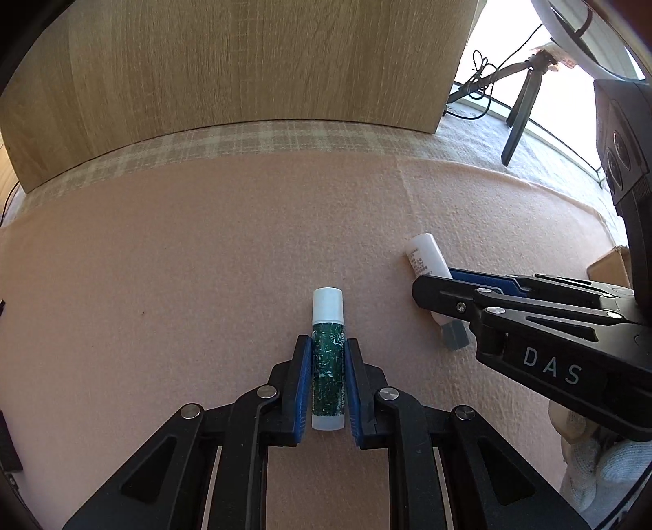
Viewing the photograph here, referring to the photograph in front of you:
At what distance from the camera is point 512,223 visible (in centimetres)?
19.4

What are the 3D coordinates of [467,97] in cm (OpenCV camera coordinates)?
(23.9, -30.8, 29.5)

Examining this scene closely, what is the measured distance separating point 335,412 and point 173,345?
92 mm

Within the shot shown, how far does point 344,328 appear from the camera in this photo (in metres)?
0.12

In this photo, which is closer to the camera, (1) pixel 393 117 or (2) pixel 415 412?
(2) pixel 415 412

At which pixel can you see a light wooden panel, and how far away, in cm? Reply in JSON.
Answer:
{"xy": [245, 69], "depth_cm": 14.7}

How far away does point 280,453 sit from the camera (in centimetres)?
10.4

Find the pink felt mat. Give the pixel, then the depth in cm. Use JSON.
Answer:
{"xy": [163, 285], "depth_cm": 12.7}

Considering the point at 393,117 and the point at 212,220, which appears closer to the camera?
the point at 212,220

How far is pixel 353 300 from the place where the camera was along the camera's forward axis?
0.462ft

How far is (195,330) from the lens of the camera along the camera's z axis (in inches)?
4.76

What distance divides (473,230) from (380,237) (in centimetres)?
8.8

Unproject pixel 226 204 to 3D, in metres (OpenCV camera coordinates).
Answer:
(-0.068, -0.049, 0.154)

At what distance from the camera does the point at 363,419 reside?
0.07 meters

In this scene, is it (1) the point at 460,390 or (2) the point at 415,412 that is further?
(1) the point at 460,390

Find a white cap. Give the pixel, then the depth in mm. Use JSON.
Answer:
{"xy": [328, 305], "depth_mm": 124}

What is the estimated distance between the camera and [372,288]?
0.15 m

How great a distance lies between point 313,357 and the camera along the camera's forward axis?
0.373 ft

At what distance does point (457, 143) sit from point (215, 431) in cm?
32.7

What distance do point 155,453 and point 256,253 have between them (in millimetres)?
118
